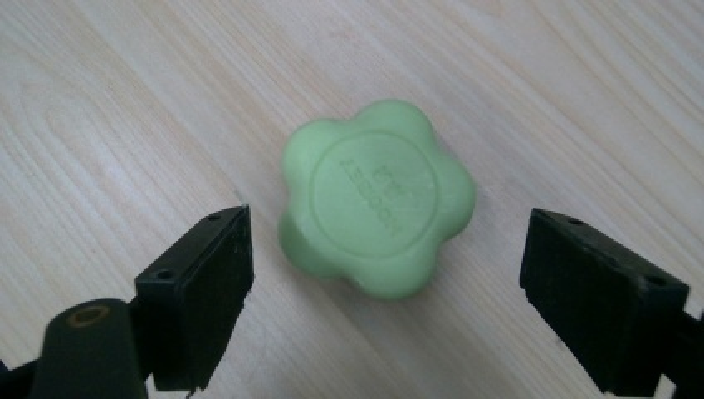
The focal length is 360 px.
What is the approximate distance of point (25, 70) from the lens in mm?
148

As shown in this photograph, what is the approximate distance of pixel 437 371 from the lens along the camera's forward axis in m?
0.140

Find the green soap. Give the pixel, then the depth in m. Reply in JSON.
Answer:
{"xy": [379, 198], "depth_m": 0.109}

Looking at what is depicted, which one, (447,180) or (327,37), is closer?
(447,180)

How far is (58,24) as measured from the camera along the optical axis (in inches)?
5.90

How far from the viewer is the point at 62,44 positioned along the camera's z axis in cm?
14.9

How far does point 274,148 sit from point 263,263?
0.046 metres

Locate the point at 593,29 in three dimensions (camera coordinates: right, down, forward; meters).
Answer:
(0.105, -0.073, 0.155)

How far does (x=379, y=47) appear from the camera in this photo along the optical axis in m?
0.152

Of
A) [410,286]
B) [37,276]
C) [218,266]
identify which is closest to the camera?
[218,266]

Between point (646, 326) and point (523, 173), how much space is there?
9.4 cm

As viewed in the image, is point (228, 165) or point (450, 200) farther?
point (228, 165)

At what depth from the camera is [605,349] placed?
0.068 m

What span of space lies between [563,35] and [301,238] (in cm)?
14.2

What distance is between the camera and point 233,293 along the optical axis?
83 mm

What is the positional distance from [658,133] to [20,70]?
10.53 inches

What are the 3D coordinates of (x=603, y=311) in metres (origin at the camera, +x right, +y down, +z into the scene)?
(0.048, 0.022, 0.069)

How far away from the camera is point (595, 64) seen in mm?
154
